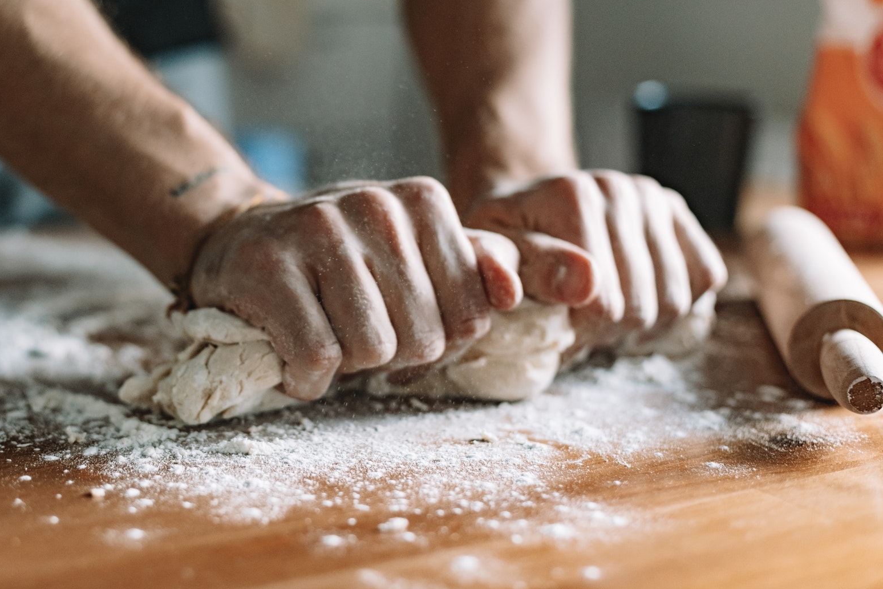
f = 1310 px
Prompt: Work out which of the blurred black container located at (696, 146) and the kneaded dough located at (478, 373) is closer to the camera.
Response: The kneaded dough, it seems.

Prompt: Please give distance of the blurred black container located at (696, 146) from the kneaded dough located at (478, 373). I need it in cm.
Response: roughly 31.2 centimetres

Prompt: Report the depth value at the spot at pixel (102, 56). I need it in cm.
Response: Maybe 47.1 centimetres.

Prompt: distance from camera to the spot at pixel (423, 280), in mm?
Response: 415 millimetres.

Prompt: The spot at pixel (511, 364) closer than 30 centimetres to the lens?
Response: nope

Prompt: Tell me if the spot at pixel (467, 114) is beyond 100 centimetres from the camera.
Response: nope

